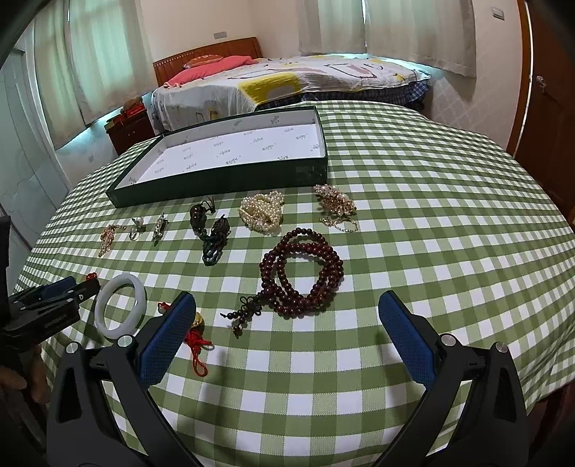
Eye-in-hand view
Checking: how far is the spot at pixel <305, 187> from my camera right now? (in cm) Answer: about 24.3 centimetres
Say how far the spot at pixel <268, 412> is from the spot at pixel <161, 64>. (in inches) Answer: about 109.6 inches
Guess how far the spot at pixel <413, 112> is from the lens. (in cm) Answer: about 46.8 centimetres
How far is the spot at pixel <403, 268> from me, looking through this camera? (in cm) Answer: about 15.7 centimetres
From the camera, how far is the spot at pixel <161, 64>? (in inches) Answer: about 62.4 inches
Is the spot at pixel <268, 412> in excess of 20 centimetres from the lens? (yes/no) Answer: no
